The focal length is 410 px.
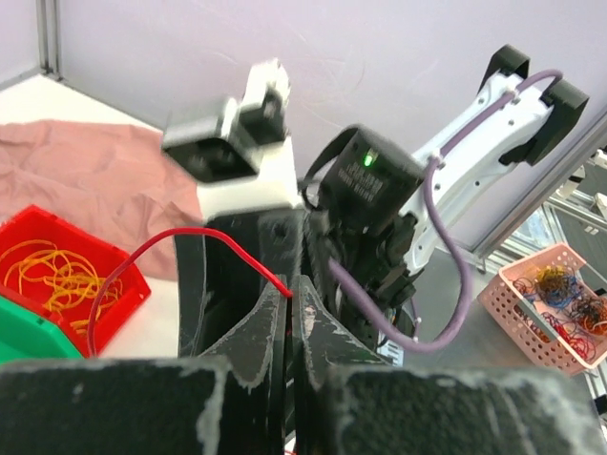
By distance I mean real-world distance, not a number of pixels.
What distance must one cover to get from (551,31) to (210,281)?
0.704 meters

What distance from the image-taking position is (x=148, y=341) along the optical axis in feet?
1.718

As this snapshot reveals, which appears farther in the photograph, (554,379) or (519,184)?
(519,184)

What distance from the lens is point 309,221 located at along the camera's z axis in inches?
8.07

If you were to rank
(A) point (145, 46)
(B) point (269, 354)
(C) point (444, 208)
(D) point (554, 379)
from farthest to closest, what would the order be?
(A) point (145, 46) → (C) point (444, 208) → (B) point (269, 354) → (D) point (554, 379)

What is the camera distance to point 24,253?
1.657ft

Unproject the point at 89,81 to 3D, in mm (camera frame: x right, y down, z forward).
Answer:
(-469, -319, 888)

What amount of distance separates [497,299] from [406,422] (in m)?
0.835

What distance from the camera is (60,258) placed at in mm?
522

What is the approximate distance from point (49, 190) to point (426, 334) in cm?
62.5

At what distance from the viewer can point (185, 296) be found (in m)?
0.213

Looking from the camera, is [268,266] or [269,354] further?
[268,266]

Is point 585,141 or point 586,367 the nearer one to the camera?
point 586,367

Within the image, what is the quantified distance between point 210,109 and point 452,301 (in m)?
0.701

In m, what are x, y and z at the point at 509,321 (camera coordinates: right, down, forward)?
(0.380, 0.175, 0.765)

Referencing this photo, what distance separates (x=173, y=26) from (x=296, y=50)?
24.2cm

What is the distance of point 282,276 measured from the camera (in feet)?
0.613

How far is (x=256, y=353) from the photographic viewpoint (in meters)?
0.078

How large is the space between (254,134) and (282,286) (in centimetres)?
10.7

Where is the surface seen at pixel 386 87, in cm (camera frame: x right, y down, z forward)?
(15.1, -25.7, 75.8)

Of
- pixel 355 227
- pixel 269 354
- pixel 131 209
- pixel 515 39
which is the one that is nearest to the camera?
pixel 269 354

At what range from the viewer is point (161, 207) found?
60.6cm

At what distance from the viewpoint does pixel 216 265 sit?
0.218m
